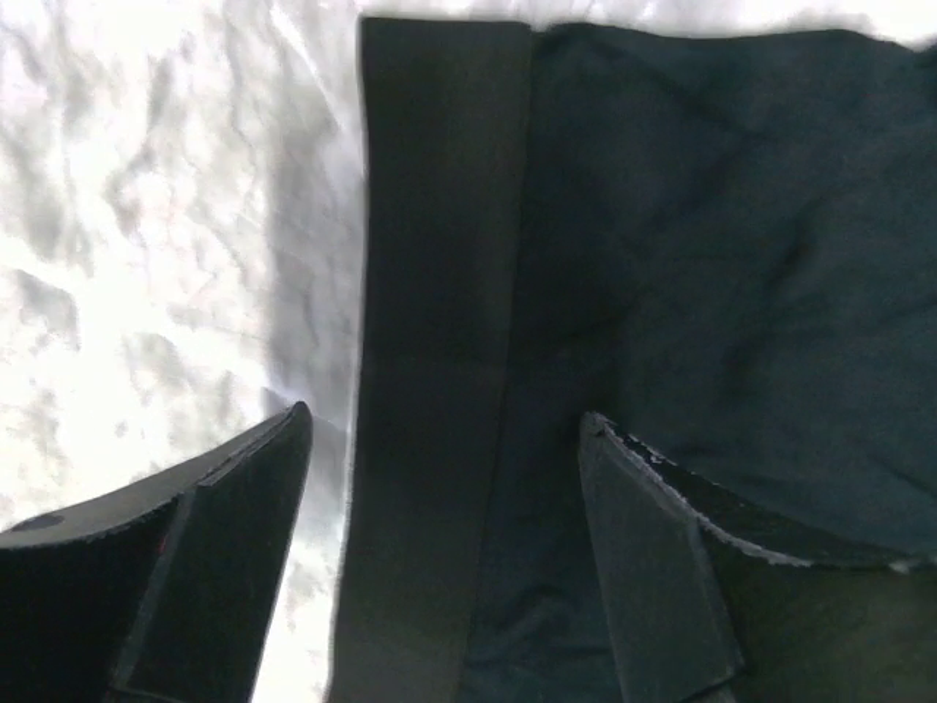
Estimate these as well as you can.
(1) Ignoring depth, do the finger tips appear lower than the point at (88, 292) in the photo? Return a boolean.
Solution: true
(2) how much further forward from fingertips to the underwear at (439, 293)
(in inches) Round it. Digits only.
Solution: 1
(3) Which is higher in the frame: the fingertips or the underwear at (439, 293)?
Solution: the underwear at (439, 293)
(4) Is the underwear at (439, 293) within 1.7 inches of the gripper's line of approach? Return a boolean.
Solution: true
